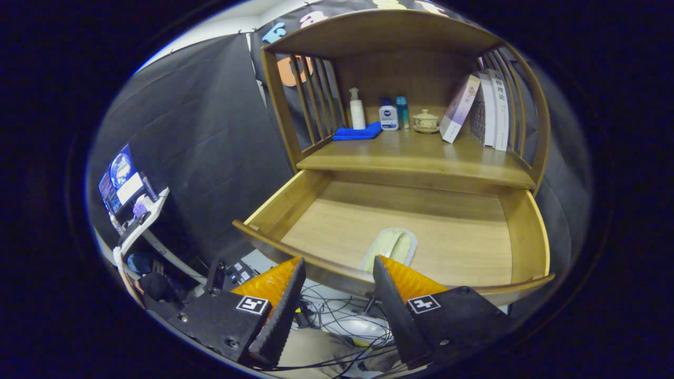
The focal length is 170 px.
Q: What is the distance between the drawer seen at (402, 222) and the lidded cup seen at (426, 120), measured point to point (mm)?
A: 361 millimetres
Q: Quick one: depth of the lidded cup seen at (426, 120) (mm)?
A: 426 millimetres
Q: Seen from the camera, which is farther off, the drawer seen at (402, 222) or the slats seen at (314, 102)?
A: The slats
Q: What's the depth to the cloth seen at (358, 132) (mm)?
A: 497 millimetres
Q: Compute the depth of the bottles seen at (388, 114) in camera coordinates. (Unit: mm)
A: 499 millimetres
